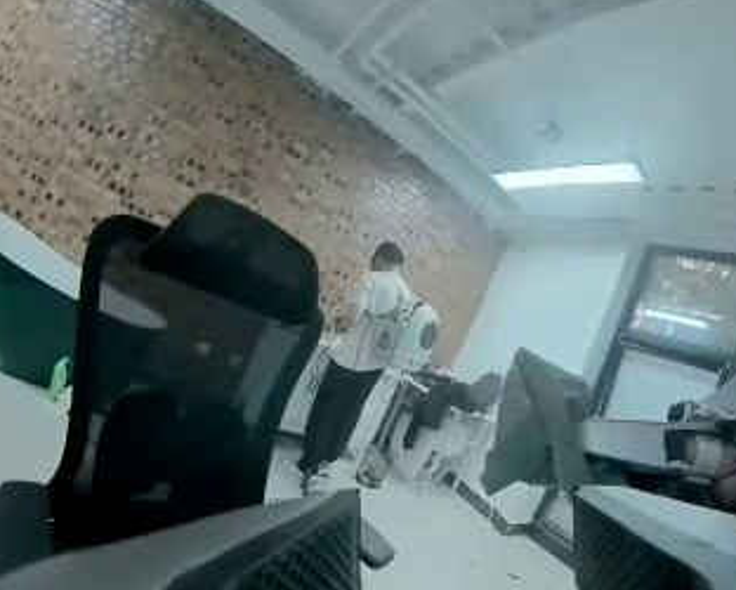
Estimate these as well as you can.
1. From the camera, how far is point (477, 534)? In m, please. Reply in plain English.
It's roughly 2.12 meters from the lens.
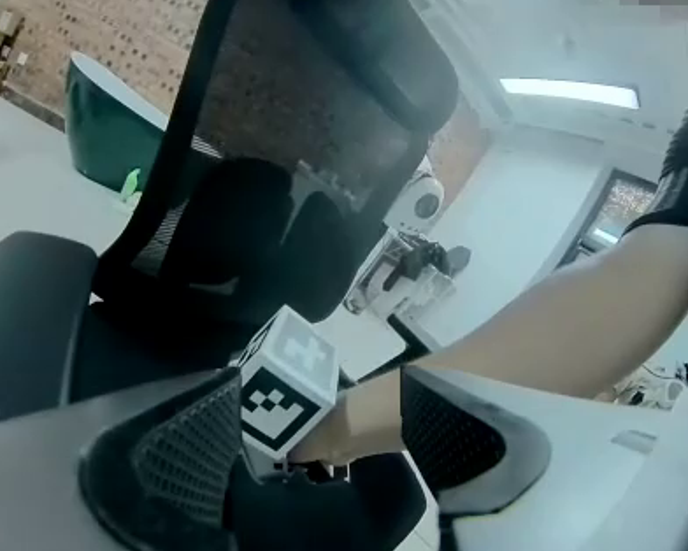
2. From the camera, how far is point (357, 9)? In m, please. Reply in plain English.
It's roughly 0.28 meters from the lens.
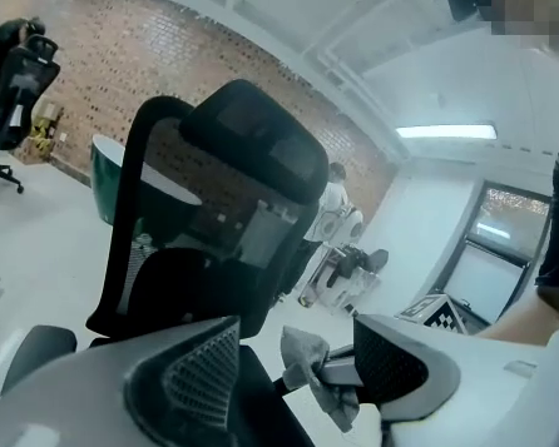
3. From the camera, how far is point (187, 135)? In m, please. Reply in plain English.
It's roughly 0.33 meters from the lens.
